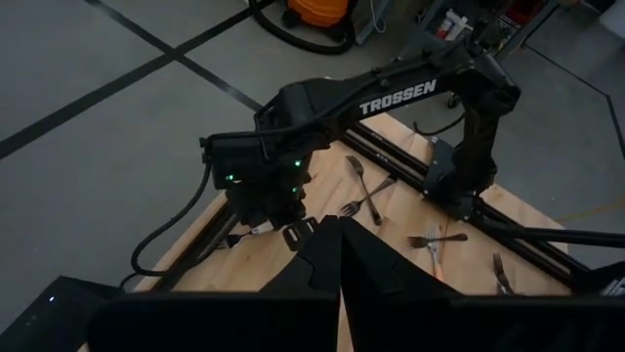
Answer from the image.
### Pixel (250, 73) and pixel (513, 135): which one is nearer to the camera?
The nearer to the camera, of pixel (250, 73) and pixel (513, 135), is pixel (250, 73).

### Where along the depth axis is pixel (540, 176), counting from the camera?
The z-distance from the camera to pixel (540, 176) is 2.51 m.

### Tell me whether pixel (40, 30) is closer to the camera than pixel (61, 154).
no

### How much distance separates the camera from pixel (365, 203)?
Pixel (365, 203) has a depth from the camera of 0.66 m.

